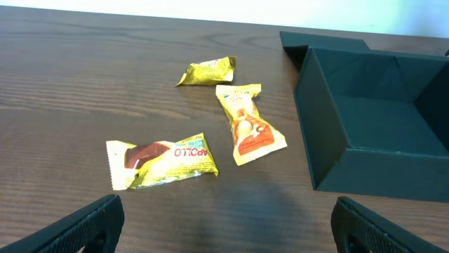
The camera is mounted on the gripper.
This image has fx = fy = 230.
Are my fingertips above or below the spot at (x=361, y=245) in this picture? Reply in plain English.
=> The fingertips appear above the spot at (x=361, y=245) in the picture.
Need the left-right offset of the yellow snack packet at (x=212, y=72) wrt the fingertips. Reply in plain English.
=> Best guess: 2.1 centimeters left.
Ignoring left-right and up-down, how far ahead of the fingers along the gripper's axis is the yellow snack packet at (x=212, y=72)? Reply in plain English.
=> 28.9 centimeters.
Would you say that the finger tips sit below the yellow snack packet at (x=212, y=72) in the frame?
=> Yes.
